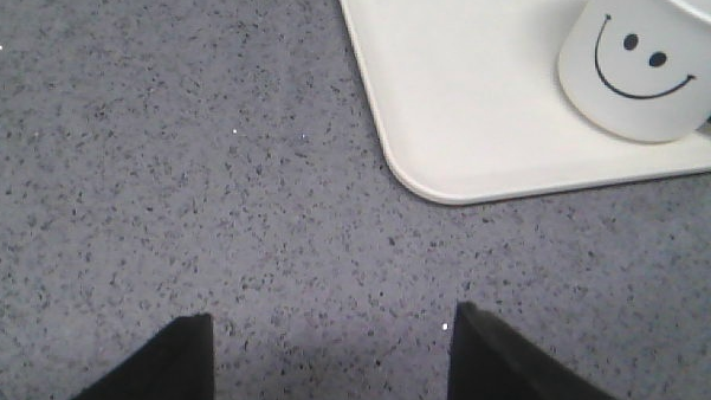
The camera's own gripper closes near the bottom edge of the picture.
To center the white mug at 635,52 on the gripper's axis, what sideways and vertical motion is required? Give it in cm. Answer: 14.5 cm to the right / 4.7 cm up
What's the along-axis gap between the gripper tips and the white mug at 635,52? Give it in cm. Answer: 18.7 cm
